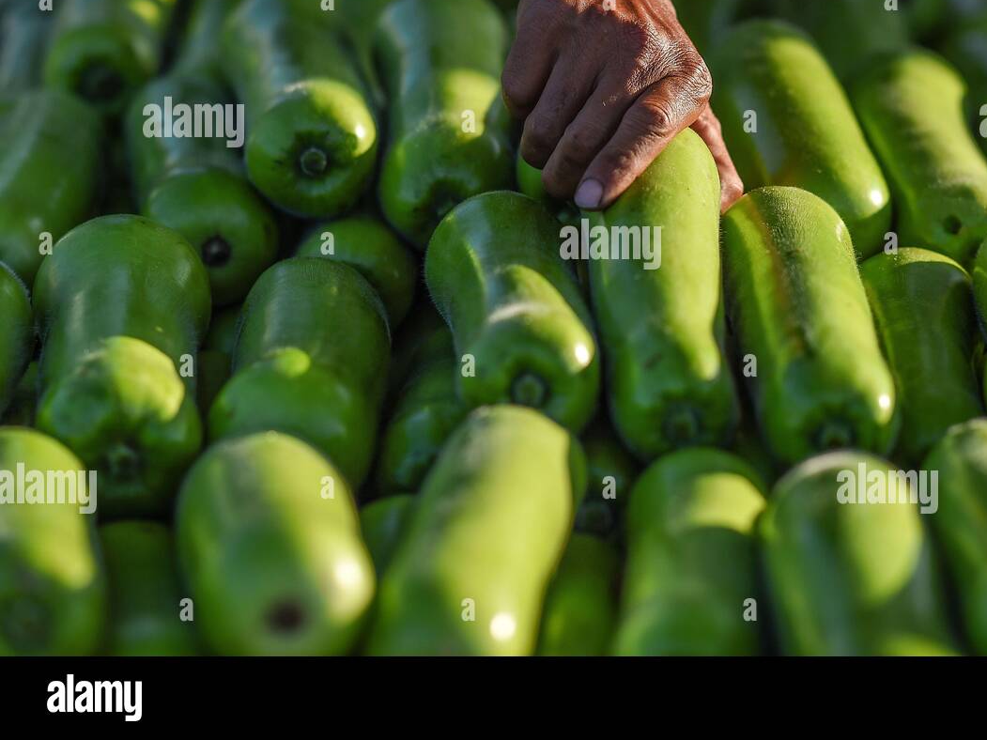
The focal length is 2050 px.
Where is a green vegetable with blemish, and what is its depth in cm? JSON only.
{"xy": [666, 304], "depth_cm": 96.4}
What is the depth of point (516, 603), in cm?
87.0
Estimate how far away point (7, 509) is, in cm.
88.9
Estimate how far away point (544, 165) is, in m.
1.06
